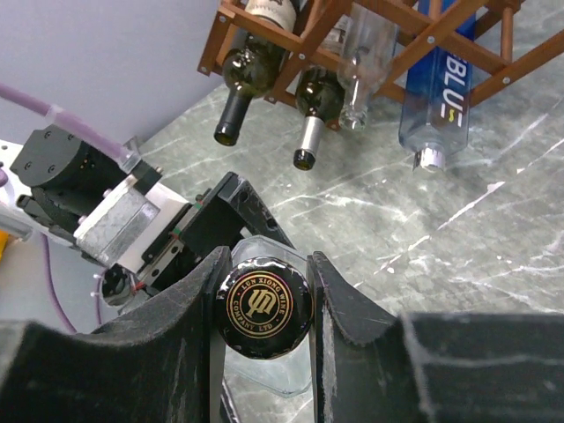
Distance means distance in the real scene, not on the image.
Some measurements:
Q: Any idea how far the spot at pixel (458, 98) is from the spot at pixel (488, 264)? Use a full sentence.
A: The spot at pixel (488, 264) lies at a distance from the spot at pixel (458, 98) of about 196 millimeters.
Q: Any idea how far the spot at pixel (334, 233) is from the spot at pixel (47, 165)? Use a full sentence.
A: The spot at pixel (47, 165) lies at a distance from the spot at pixel (334, 233) of about 356 millimeters.
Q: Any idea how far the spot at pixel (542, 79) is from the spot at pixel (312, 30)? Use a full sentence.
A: The spot at pixel (312, 30) lies at a distance from the spot at pixel (542, 79) of about 324 millimeters.
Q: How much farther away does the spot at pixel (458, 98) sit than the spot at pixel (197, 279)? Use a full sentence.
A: Along the optical axis, the spot at pixel (458, 98) is offset behind the spot at pixel (197, 279) by 335 millimeters.
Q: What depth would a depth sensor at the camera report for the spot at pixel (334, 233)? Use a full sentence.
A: Measured from the camera, the spot at pixel (334, 233) is 526 millimeters away.
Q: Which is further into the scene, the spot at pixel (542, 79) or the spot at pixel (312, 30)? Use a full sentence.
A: In terms of distance to the camera, between the spot at pixel (542, 79) and the spot at pixel (312, 30) the larger belongs to the spot at pixel (542, 79).
